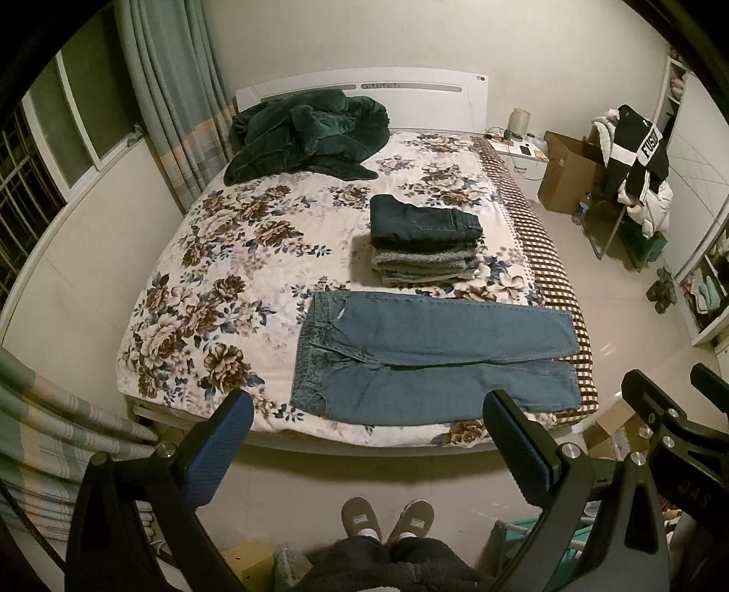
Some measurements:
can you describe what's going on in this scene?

it's a bedroom seen from above, with someone standing at the foot of a bed that has a flowery cover. clothes are laid out and stacked on the bed, and black robotic-looking arms or grippers reach in from the bottom and right. there are curtains and a window on the left, and shelves and a clothes-covered chair on the right.

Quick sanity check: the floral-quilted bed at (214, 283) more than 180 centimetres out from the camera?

nope

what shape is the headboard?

it's a wide, low rectangle with a slightly curved top edge.

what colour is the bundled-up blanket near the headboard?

it's dark green.

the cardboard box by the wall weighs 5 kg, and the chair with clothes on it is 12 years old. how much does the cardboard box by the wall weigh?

it weighs 5 kg.

